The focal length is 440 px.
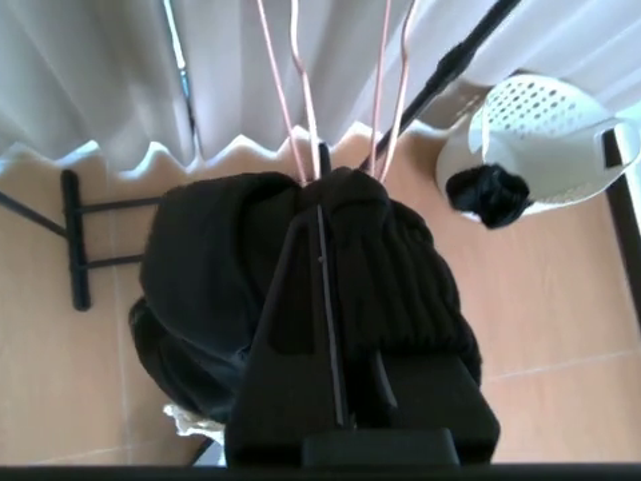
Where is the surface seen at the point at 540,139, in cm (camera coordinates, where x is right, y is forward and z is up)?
(70.8, 145.4, 32.7)

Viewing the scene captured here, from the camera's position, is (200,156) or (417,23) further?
(200,156)

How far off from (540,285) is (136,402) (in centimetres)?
131.5

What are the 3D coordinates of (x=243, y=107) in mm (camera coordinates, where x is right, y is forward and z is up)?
(-210, 1175, 358)

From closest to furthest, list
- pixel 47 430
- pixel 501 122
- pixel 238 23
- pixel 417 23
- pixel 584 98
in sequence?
1. pixel 238 23
2. pixel 417 23
3. pixel 47 430
4. pixel 584 98
5. pixel 501 122

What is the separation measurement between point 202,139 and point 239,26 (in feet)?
1.23

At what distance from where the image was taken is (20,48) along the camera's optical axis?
0.79m

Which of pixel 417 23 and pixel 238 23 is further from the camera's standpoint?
pixel 417 23

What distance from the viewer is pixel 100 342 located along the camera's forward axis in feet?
3.92

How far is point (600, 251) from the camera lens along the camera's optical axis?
157.8cm

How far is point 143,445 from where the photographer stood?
1.17m

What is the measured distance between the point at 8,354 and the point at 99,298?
268 millimetres

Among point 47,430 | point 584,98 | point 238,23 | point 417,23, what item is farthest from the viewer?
point 584,98

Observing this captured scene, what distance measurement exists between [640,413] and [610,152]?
86.8 cm

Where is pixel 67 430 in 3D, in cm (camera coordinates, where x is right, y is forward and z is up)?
(-67.5, 113.2, -50.7)

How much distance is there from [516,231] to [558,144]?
1.005 feet

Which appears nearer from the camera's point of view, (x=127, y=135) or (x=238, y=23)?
(x=238, y=23)

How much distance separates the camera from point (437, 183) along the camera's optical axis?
147.2 centimetres

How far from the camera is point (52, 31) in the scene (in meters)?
0.71

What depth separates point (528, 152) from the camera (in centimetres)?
149.9

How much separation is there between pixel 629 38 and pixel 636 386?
1102 millimetres

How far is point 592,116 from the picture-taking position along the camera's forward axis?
128.7cm

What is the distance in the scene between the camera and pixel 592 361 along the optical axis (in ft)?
4.88
